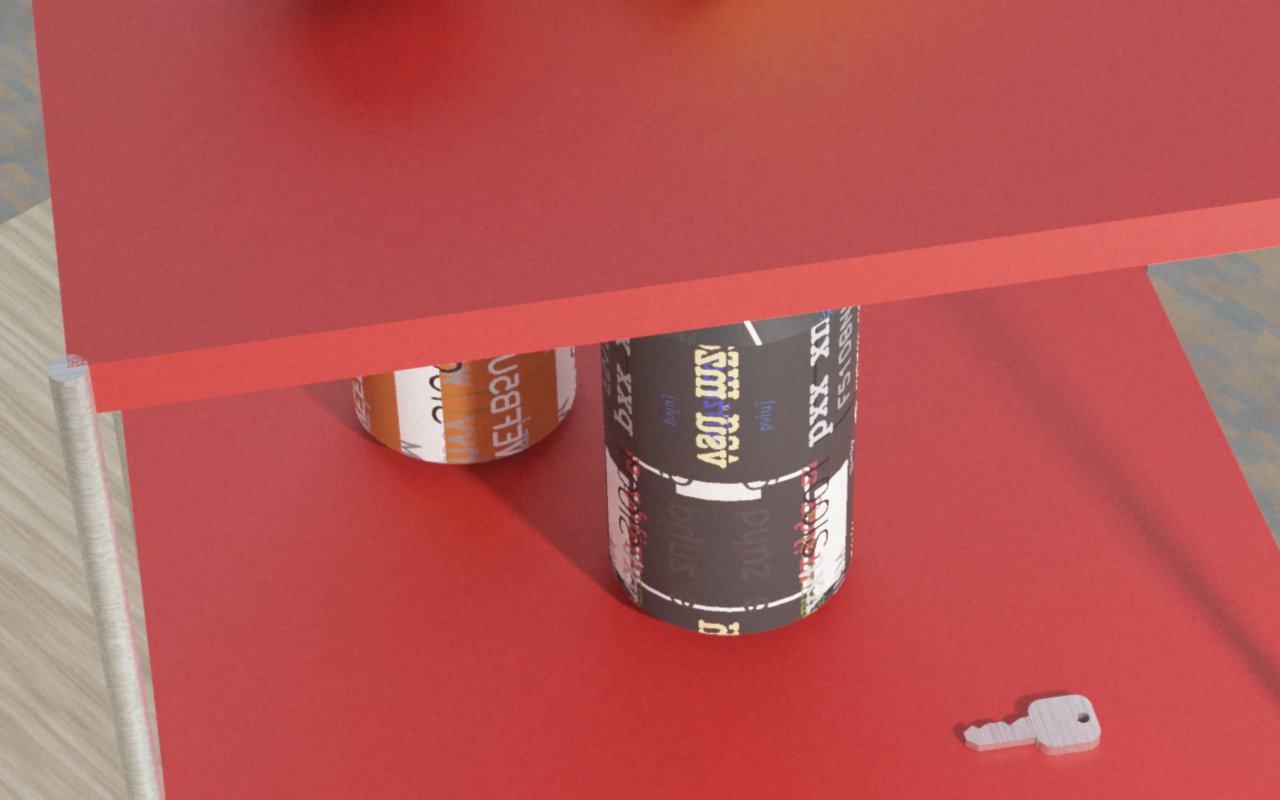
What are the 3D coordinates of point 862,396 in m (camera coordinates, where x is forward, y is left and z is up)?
(1.067, -0.071, 0.001)

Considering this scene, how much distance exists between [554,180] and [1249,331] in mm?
1830

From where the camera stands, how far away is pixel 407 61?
780 mm

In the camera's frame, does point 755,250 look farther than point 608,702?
No

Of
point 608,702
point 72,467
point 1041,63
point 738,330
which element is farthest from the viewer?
point 608,702

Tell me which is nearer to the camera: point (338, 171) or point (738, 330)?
point (338, 171)

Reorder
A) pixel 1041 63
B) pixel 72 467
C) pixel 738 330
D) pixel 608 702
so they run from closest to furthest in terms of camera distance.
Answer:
pixel 72 467, pixel 1041 63, pixel 738 330, pixel 608 702

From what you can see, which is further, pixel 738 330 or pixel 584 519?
pixel 584 519

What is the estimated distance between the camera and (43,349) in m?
1.499

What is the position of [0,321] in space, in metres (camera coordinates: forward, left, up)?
(1.514, 0.290, 0.036)

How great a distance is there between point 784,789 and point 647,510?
0.089 metres

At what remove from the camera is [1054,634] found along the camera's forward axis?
0.987m

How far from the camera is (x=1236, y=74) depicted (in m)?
0.769

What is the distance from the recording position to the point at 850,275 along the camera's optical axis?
2.382 ft

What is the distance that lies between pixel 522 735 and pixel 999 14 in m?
0.281

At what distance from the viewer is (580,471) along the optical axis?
104.3 centimetres

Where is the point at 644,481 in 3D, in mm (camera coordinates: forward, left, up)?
(953, -1, -23)

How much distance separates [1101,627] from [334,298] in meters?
0.351

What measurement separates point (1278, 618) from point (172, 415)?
0.352 metres

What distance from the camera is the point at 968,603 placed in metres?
0.997

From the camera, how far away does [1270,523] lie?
2.358 metres

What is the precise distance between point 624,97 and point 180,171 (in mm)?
103

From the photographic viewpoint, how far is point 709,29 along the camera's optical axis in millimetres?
787
